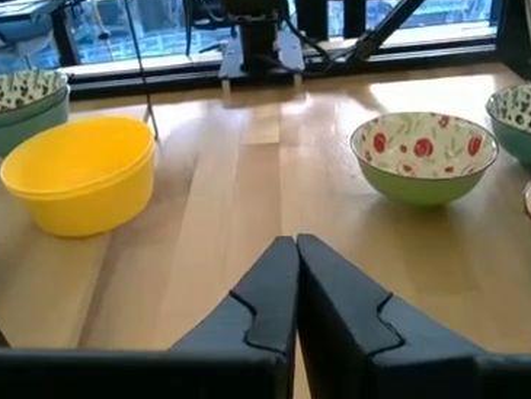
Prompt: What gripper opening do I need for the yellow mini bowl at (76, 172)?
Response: About 4.0 inches

